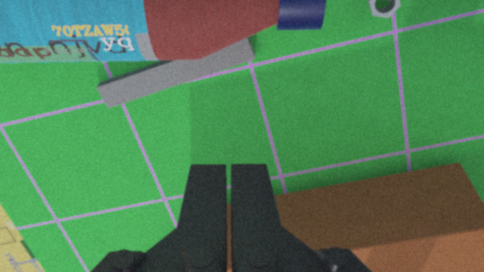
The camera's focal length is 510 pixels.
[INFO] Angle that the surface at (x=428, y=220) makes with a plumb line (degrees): 0
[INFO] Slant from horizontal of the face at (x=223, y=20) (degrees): 29
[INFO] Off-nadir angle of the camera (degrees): 32
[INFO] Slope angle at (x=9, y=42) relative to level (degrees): 25
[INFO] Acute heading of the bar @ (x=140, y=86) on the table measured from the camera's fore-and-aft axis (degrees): 69
